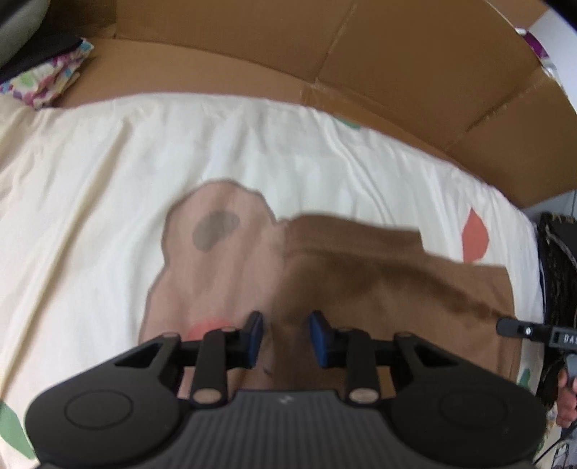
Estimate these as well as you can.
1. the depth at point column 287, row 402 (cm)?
It's about 6.1 centimeters away.
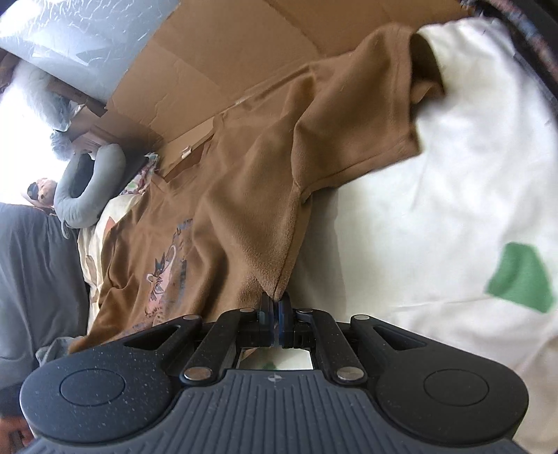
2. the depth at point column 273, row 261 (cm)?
It's about 17.9 centimeters away.
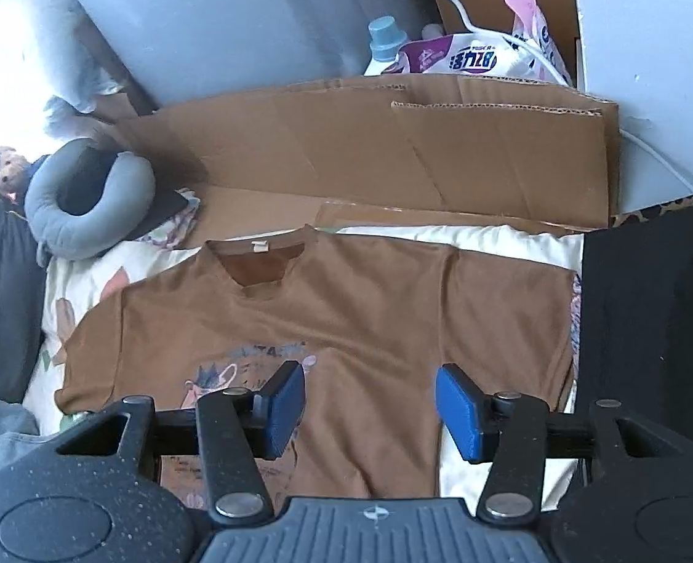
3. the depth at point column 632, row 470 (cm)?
It's about 6.4 centimeters away.
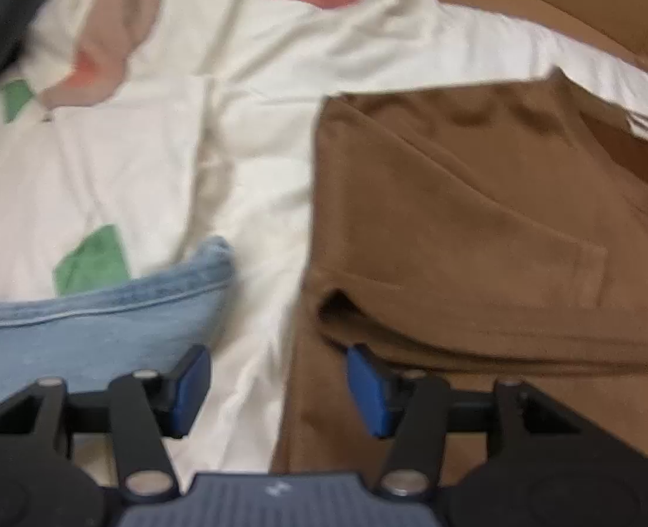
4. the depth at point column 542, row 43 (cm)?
It's about 34.8 centimeters away.
